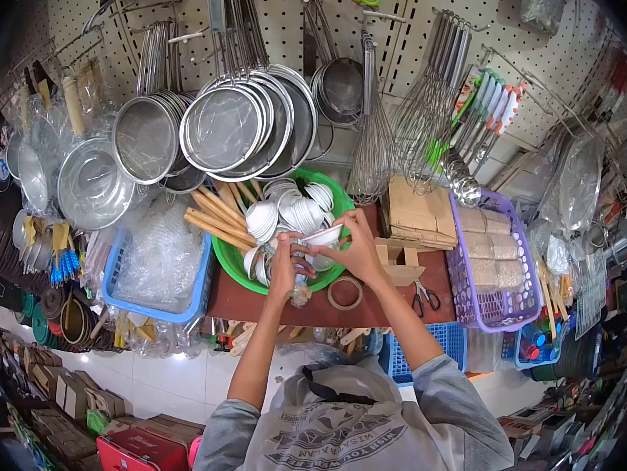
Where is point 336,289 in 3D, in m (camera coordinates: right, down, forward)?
(0.061, 0.144, 0.633)

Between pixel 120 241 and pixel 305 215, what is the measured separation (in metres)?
0.52

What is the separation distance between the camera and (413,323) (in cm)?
39.4

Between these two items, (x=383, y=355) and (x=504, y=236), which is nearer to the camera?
(x=504, y=236)

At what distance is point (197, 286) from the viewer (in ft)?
1.56

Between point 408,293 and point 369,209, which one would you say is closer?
point 408,293

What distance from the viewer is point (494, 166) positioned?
0.62 meters

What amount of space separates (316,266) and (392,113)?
39.6 centimetres

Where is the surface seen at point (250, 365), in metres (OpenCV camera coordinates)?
(-0.110, 0.226, 0.367)

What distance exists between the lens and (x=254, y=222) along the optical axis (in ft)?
1.75

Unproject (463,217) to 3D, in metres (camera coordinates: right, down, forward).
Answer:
(0.454, -0.055, 0.626)

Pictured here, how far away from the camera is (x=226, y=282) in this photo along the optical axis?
61.7 centimetres

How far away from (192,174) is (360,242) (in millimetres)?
369

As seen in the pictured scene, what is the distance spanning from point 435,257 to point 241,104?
669 millimetres

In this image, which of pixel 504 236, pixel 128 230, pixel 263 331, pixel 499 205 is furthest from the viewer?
pixel 499 205

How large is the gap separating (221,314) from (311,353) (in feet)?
1.63

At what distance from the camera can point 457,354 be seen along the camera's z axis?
3.002ft

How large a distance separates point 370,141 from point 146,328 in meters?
1.05

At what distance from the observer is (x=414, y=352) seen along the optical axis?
386 mm

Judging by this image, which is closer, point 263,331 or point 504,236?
point 263,331

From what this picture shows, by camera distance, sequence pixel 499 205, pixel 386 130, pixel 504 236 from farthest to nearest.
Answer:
pixel 499 205 > pixel 504 236 > pixel 386 130

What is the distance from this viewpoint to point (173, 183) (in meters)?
0.45

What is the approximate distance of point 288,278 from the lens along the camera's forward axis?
0.42m
